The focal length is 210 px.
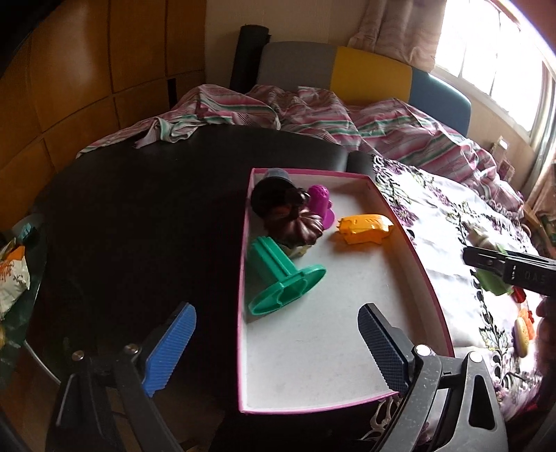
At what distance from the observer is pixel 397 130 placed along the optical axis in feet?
1.98

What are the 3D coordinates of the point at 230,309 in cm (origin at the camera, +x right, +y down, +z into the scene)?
(-4.4, 6.4, 19.8)

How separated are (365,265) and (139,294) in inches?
10.21

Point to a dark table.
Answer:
(138,216)

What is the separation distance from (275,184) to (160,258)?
0.535ft

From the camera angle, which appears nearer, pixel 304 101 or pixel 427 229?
pixel 427 229

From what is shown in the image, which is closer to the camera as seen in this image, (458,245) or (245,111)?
(458,245)

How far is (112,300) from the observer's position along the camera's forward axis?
7.26 inches

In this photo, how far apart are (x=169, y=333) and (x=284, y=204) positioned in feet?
0.61

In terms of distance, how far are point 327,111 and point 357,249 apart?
614mm

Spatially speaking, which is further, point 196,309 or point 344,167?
point 344,167

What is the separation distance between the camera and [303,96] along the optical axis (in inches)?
28.73

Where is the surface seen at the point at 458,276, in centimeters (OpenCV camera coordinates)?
(28.1, 5.2, 23.6)

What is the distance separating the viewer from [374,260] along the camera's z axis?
240 mm

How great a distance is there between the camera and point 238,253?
0.25 meters

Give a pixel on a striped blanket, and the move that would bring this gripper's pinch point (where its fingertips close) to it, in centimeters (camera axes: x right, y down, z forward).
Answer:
(312,107), offset (13.6, -53.6, 53.8)

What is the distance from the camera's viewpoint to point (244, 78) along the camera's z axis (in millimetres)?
920

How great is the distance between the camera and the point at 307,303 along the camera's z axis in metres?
0.20

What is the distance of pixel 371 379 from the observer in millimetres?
148
